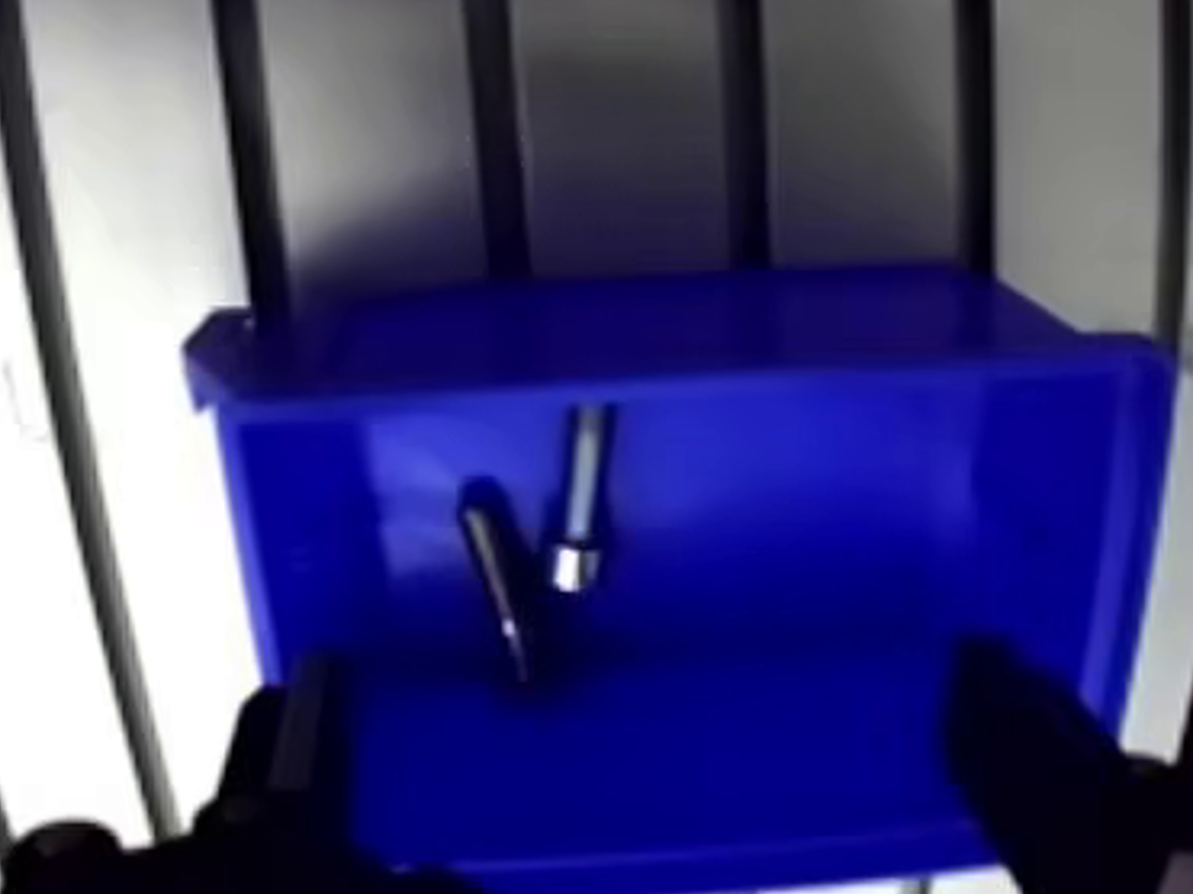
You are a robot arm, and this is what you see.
Question: What would you say the width of the blue bin is? [cm]
Answer: 11.7 centimetres.

